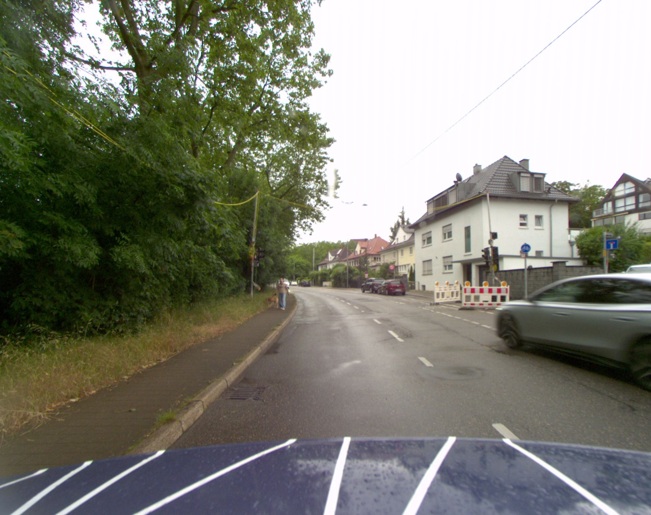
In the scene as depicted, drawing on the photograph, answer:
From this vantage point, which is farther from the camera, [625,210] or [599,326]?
[625,210]

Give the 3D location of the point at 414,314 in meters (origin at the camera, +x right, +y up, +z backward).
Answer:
(4.06, -2.60, -13.61)

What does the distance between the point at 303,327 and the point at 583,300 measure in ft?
27.7

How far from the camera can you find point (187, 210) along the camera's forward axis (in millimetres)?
6271

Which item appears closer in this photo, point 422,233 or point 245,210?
point 245,210

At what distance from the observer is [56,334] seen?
20.0 feet

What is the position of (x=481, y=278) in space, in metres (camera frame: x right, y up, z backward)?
(11.83, -1.58, -22.52)

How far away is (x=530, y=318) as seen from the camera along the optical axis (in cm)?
553

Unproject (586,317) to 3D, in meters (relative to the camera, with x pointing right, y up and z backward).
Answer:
(4.02, -0.92, -4.43)

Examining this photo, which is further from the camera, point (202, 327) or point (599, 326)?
point (202, 327)

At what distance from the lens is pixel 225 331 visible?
916 centimetres

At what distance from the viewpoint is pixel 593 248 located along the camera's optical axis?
63.7 ft

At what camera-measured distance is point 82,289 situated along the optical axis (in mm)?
7148

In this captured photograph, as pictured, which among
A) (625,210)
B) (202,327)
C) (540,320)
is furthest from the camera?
(625,210)

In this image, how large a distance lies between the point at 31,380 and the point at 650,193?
72.2m

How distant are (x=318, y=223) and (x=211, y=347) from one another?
24.1 metres

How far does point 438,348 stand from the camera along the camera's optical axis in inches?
279

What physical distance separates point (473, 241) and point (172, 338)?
2366cm

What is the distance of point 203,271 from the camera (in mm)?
11549

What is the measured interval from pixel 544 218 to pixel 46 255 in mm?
29124

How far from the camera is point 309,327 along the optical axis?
11.0 m

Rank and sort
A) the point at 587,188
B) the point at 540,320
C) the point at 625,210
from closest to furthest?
the point at 540,320 < the point at 625,210 < the point at 587,188

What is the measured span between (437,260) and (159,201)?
27688mm
